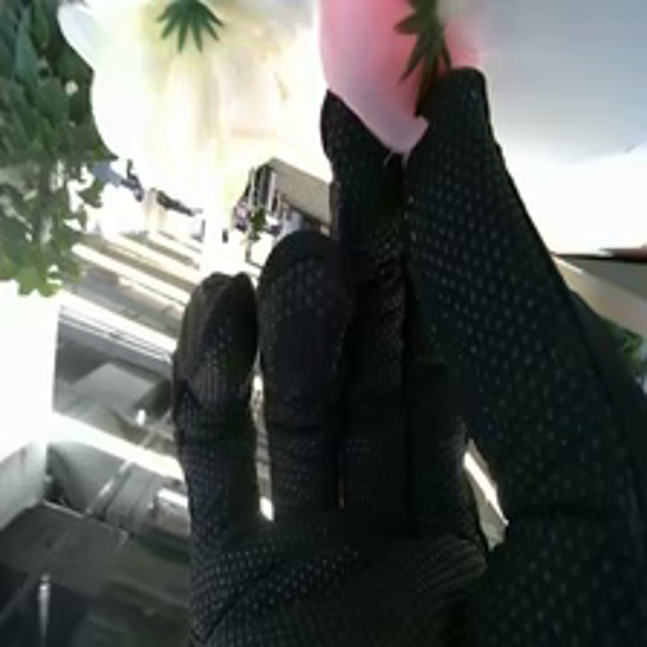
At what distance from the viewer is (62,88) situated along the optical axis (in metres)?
2.208

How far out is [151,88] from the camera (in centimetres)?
9.7

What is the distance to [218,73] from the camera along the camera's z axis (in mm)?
100

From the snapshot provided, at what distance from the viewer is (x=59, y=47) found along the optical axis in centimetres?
217.8

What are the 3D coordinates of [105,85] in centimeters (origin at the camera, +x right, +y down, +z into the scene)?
(-6.7, -4.0, 9.8)

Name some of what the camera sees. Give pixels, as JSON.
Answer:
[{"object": "pink flower", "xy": [379, 64]}]

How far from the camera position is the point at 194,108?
0.324 ft

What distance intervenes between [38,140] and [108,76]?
9.493ft

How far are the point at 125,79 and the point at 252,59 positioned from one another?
0.037 m

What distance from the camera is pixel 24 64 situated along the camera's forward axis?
2.132m

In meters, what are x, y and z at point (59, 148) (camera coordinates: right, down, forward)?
(-1.854, -0.668, 2.243)

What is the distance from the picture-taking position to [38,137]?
86.36 inches

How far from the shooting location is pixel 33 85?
2.149 metres

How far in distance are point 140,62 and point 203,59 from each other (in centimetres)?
1.8
